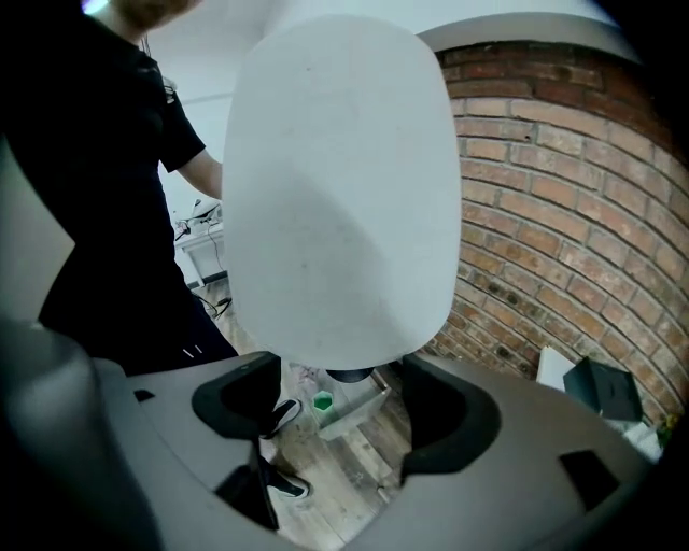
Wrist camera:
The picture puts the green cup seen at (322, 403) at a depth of 47.9 cm.
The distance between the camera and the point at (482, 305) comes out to 41.5 cm.
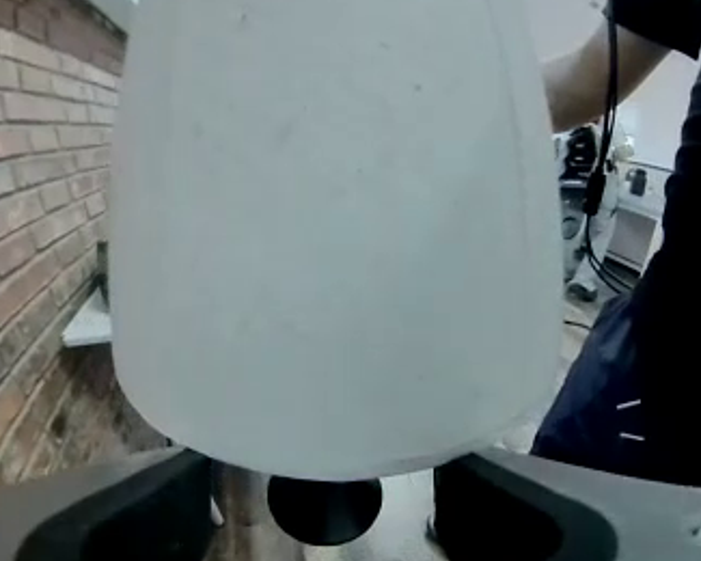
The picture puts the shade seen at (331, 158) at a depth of 5.0 cm.
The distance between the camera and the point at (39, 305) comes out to 44.0 cm.
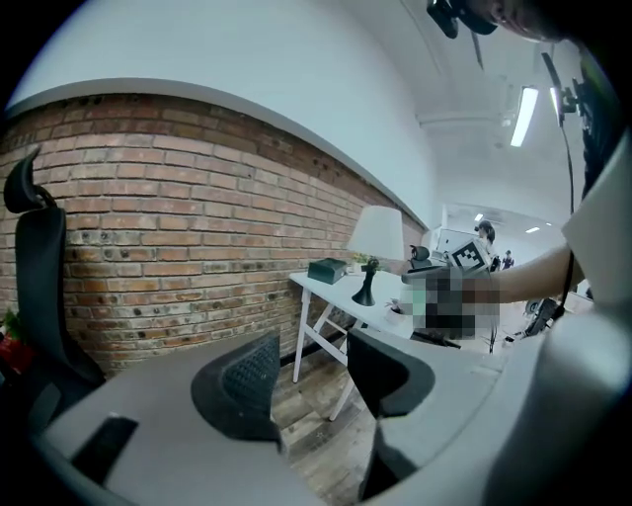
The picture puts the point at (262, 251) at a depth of 69.8 cm.
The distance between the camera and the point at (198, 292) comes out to 53.6 cm.
